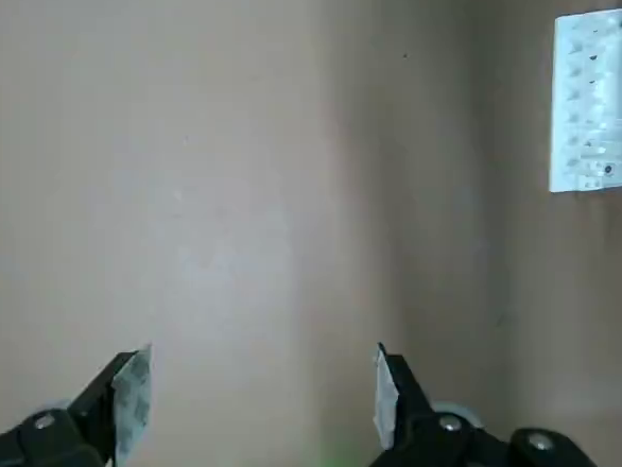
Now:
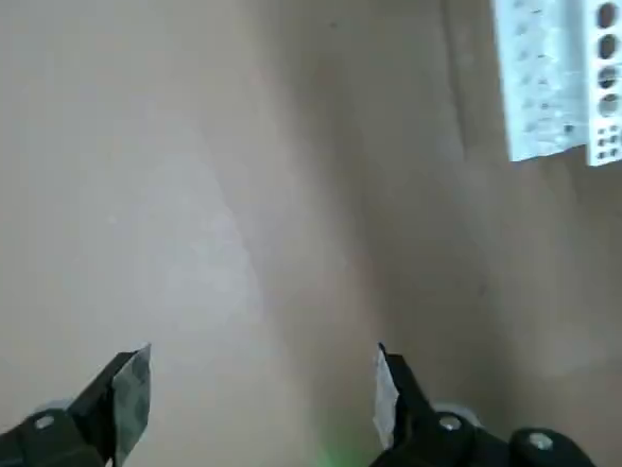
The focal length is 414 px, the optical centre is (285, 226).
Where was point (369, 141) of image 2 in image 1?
[422, 153]
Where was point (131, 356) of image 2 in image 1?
on the gripper
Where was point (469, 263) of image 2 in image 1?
[497, 281]
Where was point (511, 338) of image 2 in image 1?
[526, 359]
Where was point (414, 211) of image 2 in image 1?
[453, 223]
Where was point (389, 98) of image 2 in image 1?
[446, 116]
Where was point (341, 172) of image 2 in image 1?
[391, 177]
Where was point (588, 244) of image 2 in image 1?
[614, 281]
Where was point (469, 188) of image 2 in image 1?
[507, 210]
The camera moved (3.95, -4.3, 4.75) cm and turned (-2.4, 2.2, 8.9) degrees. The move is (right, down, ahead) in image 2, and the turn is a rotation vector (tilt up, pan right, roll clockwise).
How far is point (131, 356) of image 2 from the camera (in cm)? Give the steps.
Match in image 1: it moves with the camera, so can't triangulate
Depth ≈ 13.7 cm
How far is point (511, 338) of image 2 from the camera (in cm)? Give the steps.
Match in image 1: (526, 359)
Lens distortion: small
Corrected for the turn = (526, 359) rotated by (2.4, -2.2, -8.9) degrees = (518, 301)
Parallax in y = 301 - 338 = -37 px
Pixels from centre = 301 - 226 = 75 px
Depth = (focal length × move down - pixels from centre × move ahead) / parallax = (414 × (-4.3) - 75 × 4.75) / (-37) = (-1780.2 - 356.25) / (-37) = -2136.45 / (-37) = 57.7 cm
